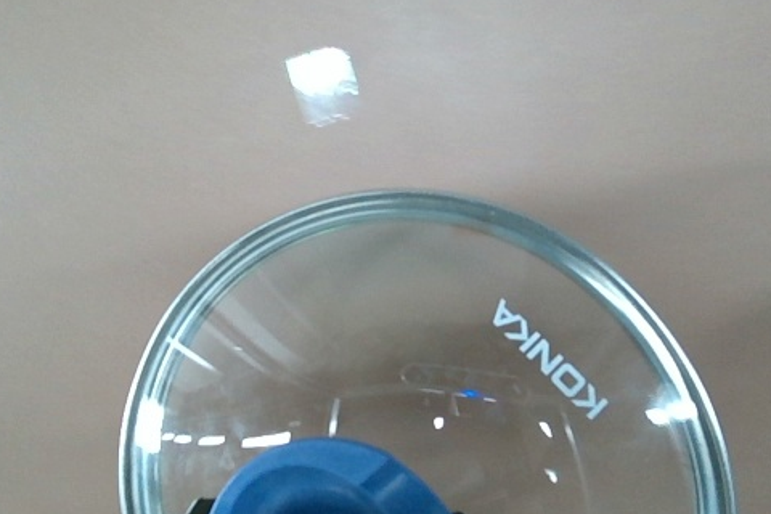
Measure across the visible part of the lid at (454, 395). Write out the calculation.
Physical size ≈ 17.1 cm
Opposite edges: (143, 360), (716, 426)
Apparent size = √((716 − 143)² + (426 − 360)²) = 577 px
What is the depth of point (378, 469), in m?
0.134
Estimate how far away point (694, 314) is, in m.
0.297
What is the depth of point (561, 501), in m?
0.317
